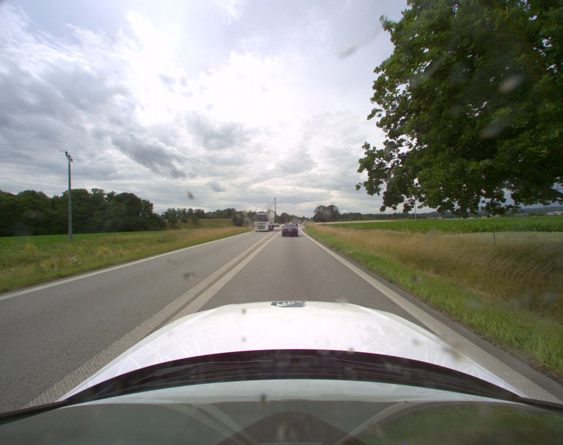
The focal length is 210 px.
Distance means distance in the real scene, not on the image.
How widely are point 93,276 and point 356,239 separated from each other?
15.5 meters

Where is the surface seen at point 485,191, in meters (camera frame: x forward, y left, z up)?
(10.06, -9.57, 1.42)

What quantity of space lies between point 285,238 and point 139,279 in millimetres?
14653

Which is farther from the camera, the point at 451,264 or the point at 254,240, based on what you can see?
the point at 254,240

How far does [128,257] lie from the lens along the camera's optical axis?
9.10 m

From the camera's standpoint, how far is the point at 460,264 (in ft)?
21.0

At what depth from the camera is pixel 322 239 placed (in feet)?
53.9

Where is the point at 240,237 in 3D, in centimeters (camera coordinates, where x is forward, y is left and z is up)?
(2320, 493, -172)

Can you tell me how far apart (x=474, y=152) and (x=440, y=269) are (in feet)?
14.0

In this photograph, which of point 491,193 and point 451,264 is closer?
point 451,264

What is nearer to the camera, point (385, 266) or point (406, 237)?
point (385, 266)

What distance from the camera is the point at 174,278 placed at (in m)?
5.82

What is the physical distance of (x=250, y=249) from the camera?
1214 cm

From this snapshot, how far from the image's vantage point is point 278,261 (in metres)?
8.06

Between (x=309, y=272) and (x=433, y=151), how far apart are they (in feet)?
15.4

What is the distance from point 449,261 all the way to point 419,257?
5.03 ft

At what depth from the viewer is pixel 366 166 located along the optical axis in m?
9.23

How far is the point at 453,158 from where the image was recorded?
470cm

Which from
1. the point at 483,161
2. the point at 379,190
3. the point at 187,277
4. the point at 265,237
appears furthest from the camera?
the point at 265,237

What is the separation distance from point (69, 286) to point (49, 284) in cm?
70

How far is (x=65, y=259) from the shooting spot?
1061 cm

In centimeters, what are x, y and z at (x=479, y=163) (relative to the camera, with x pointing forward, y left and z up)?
(408, -375, 109)

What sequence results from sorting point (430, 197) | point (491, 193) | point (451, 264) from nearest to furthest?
point (430, 197) < point (451, 264) < point (491, 193)
